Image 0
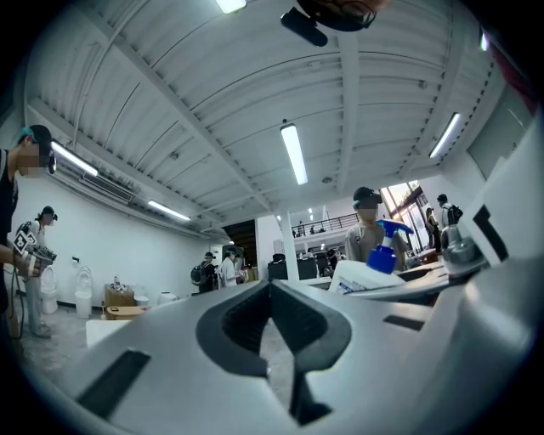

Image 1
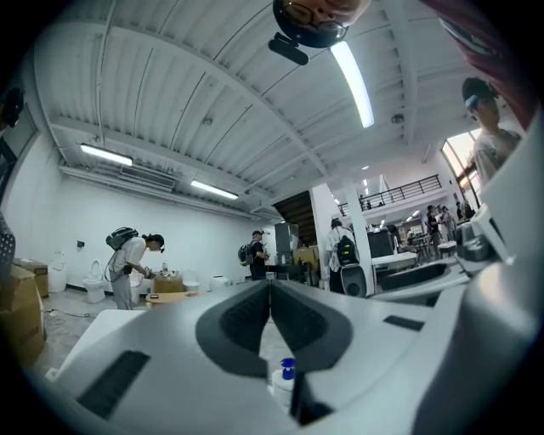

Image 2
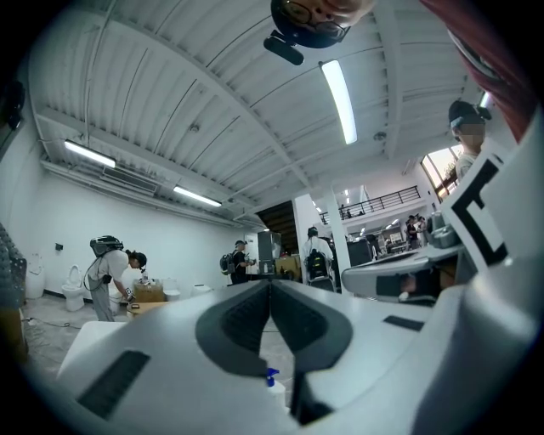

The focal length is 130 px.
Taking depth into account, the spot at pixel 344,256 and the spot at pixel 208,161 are 3.05 meters apart.
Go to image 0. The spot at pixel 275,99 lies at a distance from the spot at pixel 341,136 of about 1.16 meters.
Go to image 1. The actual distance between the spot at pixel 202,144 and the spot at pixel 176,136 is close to 0.45 meters.
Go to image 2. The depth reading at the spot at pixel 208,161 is 2.08 meters.
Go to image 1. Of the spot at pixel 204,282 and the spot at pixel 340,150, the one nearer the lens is the spot at pixel 340,150.
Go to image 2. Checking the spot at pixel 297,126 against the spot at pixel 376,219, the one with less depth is the spot at pixel 297,126.
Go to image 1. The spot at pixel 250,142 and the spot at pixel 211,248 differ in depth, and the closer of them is the spot at pixel 250,142.
